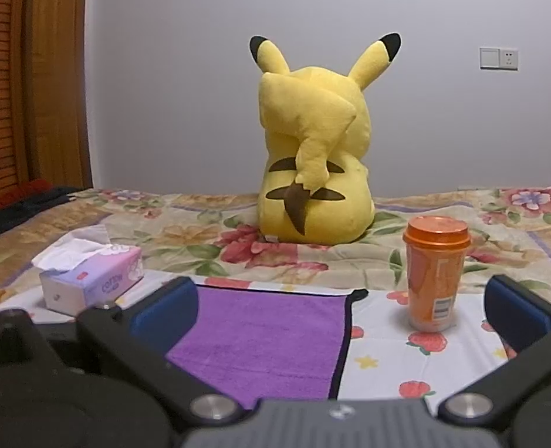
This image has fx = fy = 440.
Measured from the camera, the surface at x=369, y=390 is 0.416 meters away.
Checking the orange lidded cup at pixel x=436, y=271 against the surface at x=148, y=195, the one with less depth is the orange lidded cup at pixel x=436, y=271.
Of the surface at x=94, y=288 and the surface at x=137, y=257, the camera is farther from the surface at x=137, y=257.
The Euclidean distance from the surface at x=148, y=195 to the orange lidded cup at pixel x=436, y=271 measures 0.951 meters.
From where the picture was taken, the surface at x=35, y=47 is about 1.639 meters away.
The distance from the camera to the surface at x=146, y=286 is 0.676 meters.
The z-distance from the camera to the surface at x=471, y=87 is 1.626 meters.
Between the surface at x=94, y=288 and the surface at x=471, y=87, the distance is 1.643 meters.
